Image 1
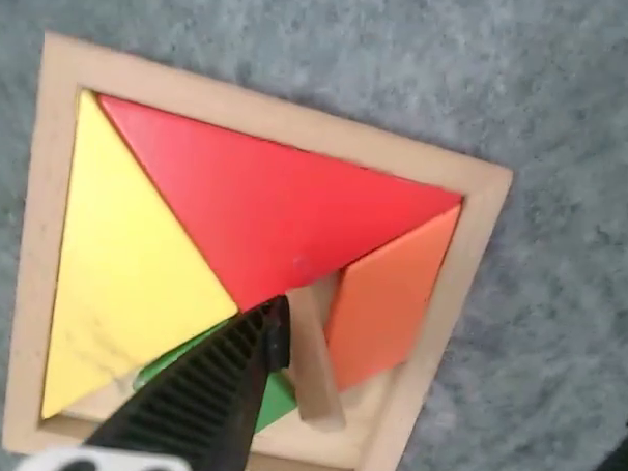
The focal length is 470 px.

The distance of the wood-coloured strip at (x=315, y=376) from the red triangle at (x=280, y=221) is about 45 mm.
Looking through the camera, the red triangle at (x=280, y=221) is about 126 mm away.
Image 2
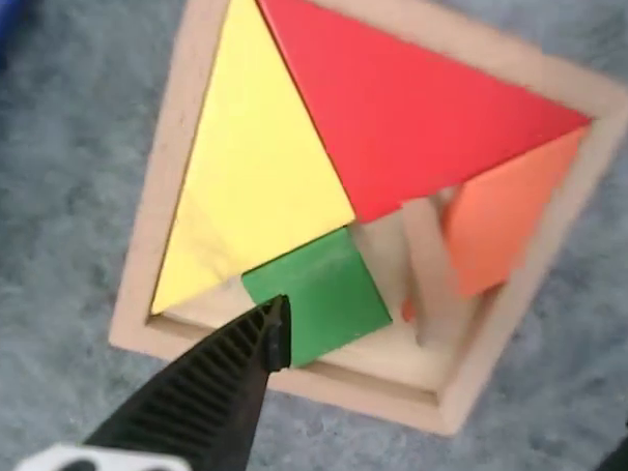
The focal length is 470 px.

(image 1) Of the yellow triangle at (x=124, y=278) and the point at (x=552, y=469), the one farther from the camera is the point at (x=552, y=469).
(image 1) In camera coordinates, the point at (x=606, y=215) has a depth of 141 mm.
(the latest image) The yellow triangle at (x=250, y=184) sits 132 mm from the camera.
